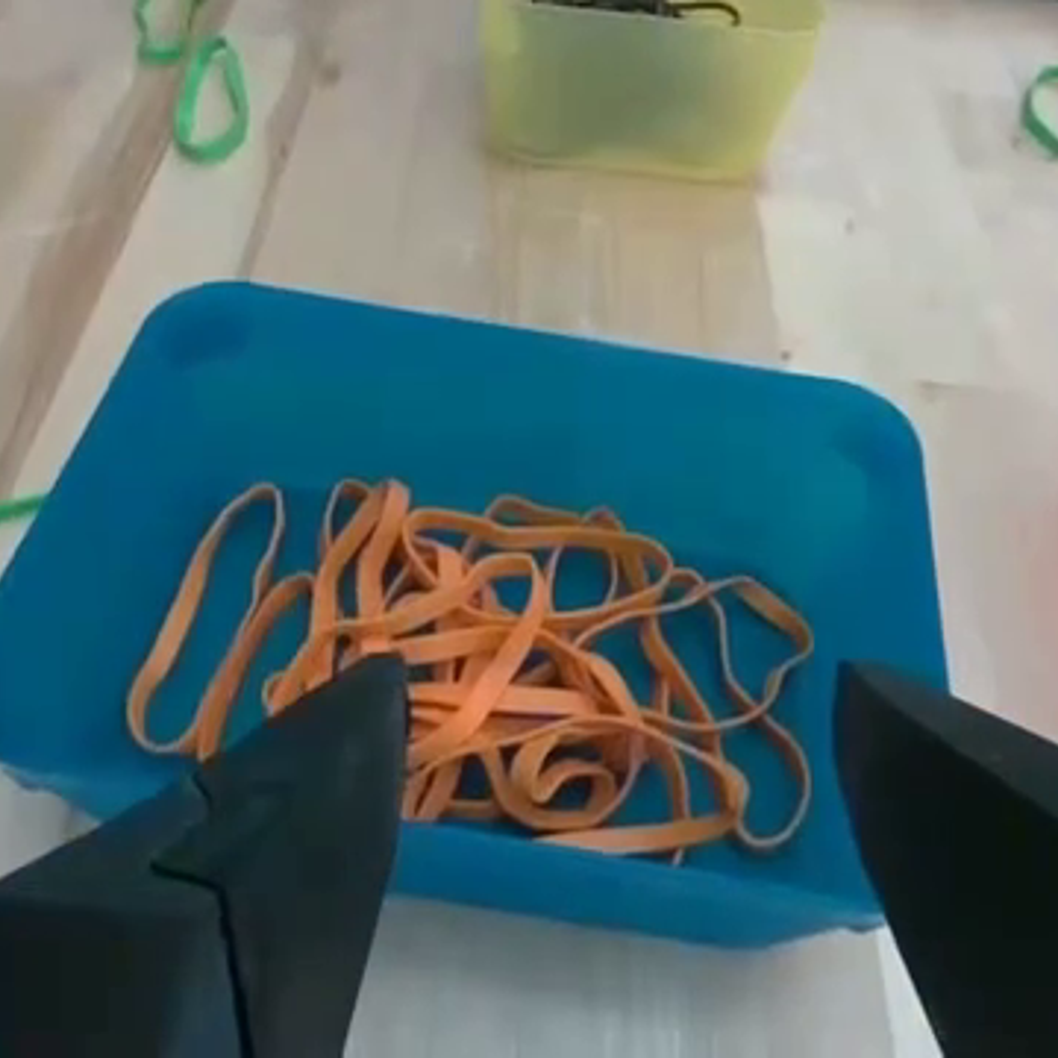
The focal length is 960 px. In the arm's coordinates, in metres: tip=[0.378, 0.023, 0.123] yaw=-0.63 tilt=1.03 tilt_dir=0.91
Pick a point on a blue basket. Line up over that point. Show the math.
Blue basket: pixel (301, 392)
Where the gripper would land: (553, 982)
Error right in the picture ≈ -0.069 m
Error up in the picture ≈ 0.135 m
Picture right, in the arm's axes = (cos(yaw), sin(yaw)) = (cos(-0.63), sin(-0.63)) = (0.808, -0.589)
Picture up, in the arm's axes = (-sin(yaw), cos(yaw)) = (0.589, 0.808)
Move = error right * picture right + error up * picture up = -0.069 * (0.808, -0.589) + 0.135 * (0.589, 0.808) = (0.024, 0.150) m
Goal = tip + move = (0.378, 0.023) + (0.024, 0.150) = (0.402, 0.173) m
Distance to move = sqrt(0.024^2 + 0.150^2) = 0.152 m
Already lined up (within 0.02 m)? 0.152 >= 0.02, so no
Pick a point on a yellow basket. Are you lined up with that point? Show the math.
Yellow basket: pixel (645, 92)
Where the gripper would land: (553, 982)
Error right in the picture ≈ 0.033 m
Error up in the picture ≈ 0.293 m
Picture right, in the arm's axes = (cos(yaw), sin(yaw)) = (cos(-0.63), sin(-0.63)) = (0.808, -0.589)
Picture up, in the arm's axes = (-sin(yaw), cos(yaw)) = (0.589, 0.808)
Move = error right * picture right + error up * picture up = 0.033 * (0.808, -0.589) + 0.293 * (0.589, 0.808) = (0.199, 0.217) m
Goal = tip + move = (0.378, 0.023) + (0.199, 0.217) = (0.577, 0.240) m
Distance to move = sqrt(0.199^2 + 0.217^2) = 0.294 m
Lined up (within 0.02 m)? 0.294 >= 0.02, so no
